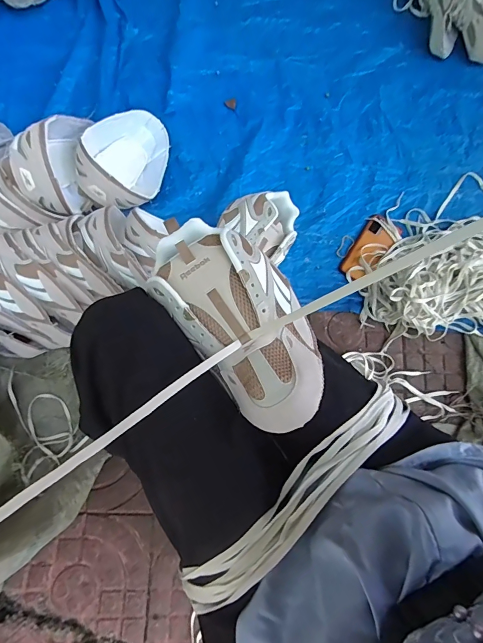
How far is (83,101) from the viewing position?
850 mm

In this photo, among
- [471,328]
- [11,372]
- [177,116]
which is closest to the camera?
[11,372]

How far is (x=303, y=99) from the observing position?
898mm

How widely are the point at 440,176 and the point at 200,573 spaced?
3.071 ft

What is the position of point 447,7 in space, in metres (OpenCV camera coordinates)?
(0.478, -0.731, 0.867)

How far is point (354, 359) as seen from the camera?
76.5 centimetres

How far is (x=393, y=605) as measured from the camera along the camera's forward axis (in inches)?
11.63

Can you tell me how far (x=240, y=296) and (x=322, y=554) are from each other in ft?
0.812

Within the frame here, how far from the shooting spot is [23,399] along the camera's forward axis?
0.699 metres

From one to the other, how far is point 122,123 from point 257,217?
365 millimetres

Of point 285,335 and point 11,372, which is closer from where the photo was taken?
point 285,335

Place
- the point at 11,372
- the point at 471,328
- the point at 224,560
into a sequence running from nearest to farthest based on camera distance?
the point at 224,560 < the point at 11,372 < the point at 471,328

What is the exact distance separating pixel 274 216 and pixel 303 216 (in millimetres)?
166

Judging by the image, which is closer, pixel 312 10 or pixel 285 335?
pixel 285 335

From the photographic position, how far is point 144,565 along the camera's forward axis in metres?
0.685

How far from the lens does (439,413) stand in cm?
76.8

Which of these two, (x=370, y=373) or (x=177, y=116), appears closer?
(x=370, y=373)

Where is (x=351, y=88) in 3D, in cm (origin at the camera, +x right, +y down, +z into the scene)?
(26.5, -56.1, 89.9)

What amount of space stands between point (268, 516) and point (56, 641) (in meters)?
0.562

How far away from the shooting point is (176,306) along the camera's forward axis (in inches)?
14.83

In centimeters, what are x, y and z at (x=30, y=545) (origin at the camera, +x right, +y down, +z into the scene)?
(-28.8, 30.6, 50.9)

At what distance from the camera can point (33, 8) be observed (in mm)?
893

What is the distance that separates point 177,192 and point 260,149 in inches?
8.69
